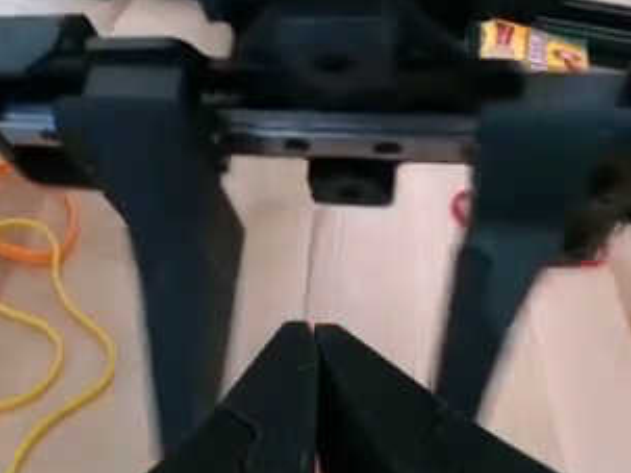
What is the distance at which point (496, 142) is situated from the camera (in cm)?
11.8

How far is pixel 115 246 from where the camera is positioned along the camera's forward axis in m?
0.270

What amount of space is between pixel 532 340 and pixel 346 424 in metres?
0.209

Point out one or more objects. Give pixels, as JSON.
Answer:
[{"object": "yellow rubber band", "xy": [57, 346]}]

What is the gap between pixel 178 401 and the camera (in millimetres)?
125

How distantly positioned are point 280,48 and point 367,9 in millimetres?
19

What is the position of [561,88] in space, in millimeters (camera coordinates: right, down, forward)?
(48, -29, 139)

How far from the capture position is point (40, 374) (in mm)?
218

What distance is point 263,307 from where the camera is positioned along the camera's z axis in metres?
0.259

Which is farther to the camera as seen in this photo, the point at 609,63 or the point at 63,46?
the point at 609,63

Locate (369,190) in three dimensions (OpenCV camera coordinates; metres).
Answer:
(0.012, -0.011, 0.161)

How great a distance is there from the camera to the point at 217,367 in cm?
14.1

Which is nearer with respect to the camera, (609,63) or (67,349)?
(67,349)

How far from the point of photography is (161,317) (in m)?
0.129

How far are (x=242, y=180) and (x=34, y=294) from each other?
0.114m

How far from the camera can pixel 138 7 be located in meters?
0.441

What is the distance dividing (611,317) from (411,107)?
191 millimetres

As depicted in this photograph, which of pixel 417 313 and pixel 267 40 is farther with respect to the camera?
pixel 417 313
